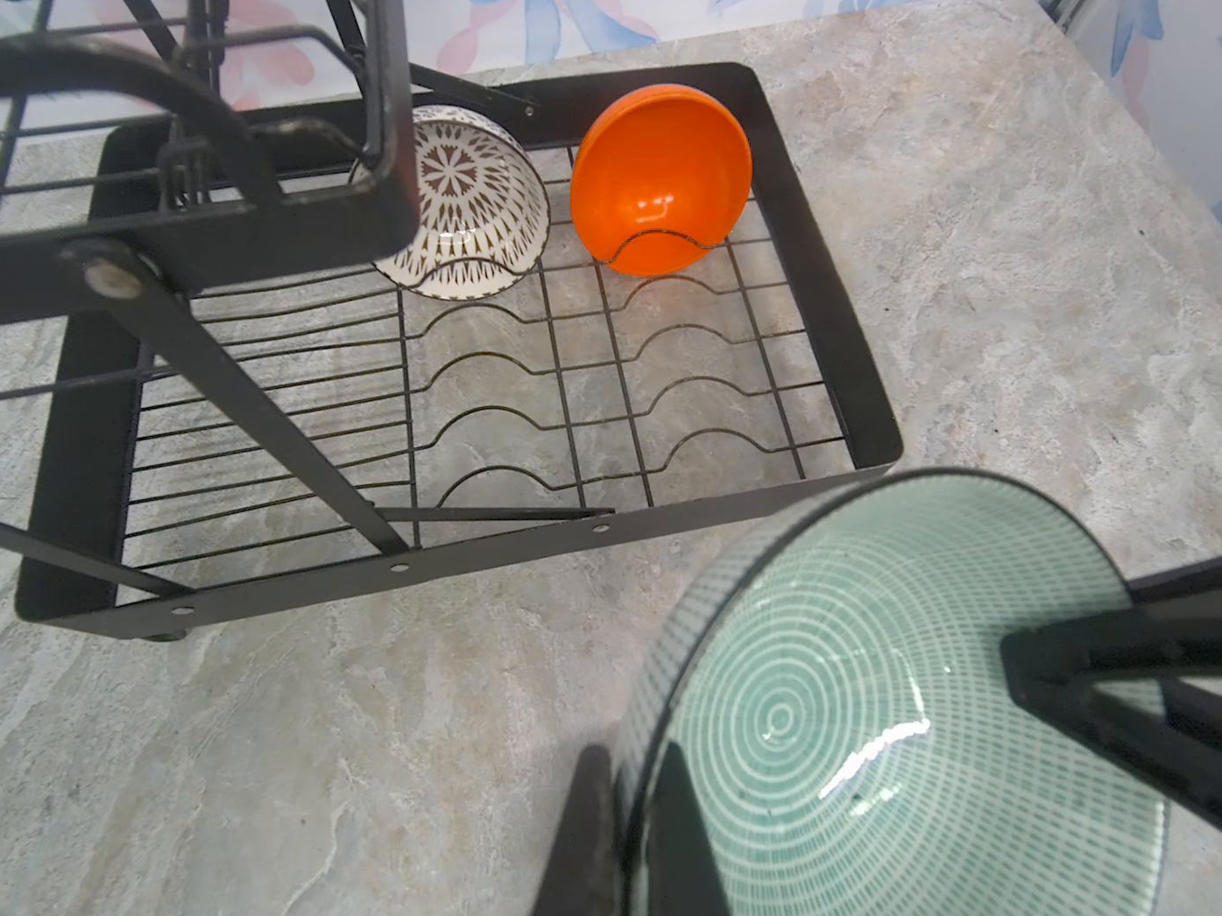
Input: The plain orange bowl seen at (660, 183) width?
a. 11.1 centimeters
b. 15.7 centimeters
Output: a. 11.1 centimeters
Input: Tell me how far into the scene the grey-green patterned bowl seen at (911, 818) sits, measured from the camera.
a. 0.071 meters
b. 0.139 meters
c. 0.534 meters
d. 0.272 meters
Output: b. 0.139 meters
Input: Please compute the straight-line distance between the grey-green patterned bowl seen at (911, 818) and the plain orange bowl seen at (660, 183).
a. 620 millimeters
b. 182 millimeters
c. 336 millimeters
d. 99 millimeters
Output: c. 336 millimeters
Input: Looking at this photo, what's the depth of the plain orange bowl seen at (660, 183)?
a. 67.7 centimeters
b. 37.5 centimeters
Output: b. 37.5 centimeters
